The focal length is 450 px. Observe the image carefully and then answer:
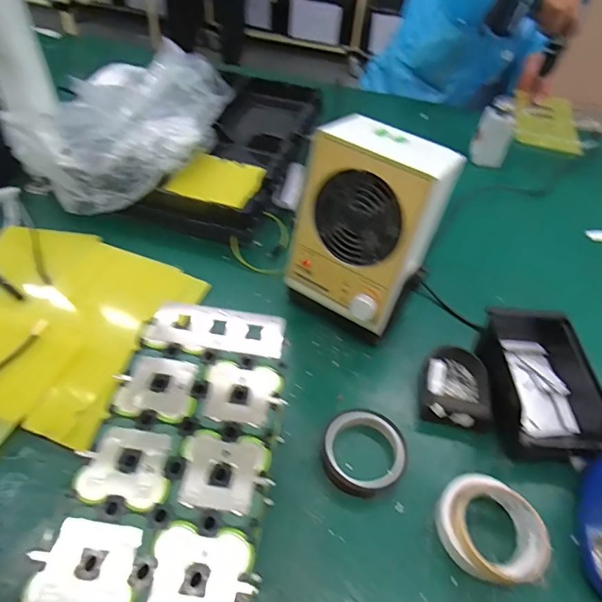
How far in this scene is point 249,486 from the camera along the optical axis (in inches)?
13.22

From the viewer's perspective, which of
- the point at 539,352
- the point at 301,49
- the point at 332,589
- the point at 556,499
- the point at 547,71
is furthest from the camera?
the point at 301,49

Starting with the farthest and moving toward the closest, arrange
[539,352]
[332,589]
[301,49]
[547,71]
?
1. [301,49]
2. [547,71]
3. [539,352]
4. [332,589]

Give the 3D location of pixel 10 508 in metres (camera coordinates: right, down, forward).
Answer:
(-0.280, 0.201, 0.438)

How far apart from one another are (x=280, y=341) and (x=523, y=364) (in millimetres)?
339

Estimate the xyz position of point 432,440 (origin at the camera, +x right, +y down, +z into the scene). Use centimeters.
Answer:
(15.3, 16.3, 52.7)

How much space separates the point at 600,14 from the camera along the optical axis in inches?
86.74

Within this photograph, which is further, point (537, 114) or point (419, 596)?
point (537, 114)

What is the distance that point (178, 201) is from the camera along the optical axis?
2.271 ft

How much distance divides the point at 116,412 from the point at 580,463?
1.684ft

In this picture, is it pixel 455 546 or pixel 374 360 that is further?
pixel 374 360

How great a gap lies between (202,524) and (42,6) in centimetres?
209.0

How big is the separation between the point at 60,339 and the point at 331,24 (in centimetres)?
259.8

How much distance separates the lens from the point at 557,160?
36.94 inches

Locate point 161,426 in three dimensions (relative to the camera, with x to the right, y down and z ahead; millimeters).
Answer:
(-111, 100, 361)

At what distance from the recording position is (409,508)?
0.473m

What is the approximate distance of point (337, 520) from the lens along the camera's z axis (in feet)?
1.505

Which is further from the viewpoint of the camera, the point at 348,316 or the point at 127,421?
the point at 348,316

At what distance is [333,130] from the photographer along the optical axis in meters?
0.491

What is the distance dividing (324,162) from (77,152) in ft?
1.324

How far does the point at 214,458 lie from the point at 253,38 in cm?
255.7

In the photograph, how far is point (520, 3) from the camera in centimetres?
85.7

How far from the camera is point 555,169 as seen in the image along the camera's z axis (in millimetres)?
918
